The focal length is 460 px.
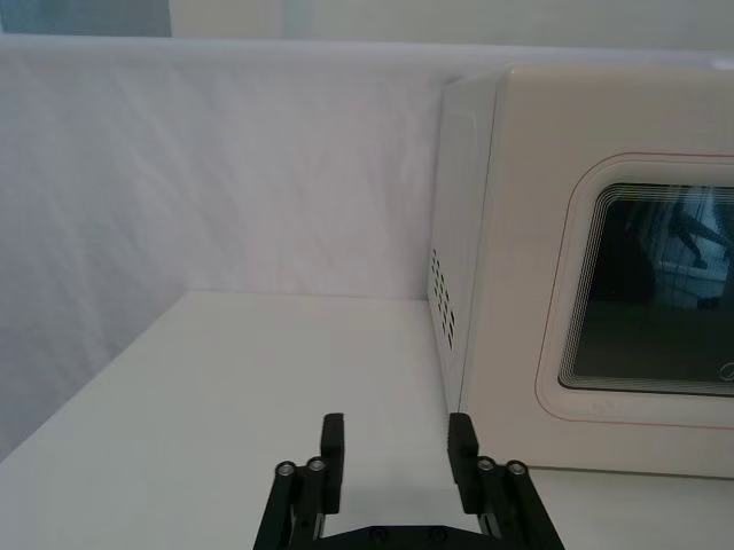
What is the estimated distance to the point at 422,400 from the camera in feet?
1.288

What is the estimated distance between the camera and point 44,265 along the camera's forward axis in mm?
562

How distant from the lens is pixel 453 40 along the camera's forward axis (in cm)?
56.3

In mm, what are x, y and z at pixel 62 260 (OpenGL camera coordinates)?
(-383, 18, -559)

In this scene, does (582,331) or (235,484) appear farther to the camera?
(235,484)

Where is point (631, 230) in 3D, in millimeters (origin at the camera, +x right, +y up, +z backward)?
(134, 23, -233)

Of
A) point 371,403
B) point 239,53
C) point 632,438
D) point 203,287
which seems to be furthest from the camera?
point 203,287

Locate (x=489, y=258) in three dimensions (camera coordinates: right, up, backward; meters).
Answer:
(0.061, 0.009, -0.236)

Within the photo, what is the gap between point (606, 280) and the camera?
24.4 centimetres

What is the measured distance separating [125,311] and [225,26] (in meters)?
0.393

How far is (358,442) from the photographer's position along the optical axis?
13.51 inches

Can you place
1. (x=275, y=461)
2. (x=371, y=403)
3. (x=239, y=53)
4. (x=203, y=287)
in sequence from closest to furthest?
(x=275, y=461) < (x=371, y=403) < (x=239, y=53) < (x=203, y=287)

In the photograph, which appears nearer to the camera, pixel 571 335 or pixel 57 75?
pixel 571 335

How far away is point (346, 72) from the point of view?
0.476m

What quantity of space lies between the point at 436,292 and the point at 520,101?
27.3cm

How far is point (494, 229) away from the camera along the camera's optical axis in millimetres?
230

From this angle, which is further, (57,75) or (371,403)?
(57,75)

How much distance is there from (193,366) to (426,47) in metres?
0.393

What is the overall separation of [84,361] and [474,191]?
599 millimetres

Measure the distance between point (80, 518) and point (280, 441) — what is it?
128 millimetres

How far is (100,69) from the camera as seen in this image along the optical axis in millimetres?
480

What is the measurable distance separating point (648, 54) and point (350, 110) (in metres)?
0.319

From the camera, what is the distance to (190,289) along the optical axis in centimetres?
57.1
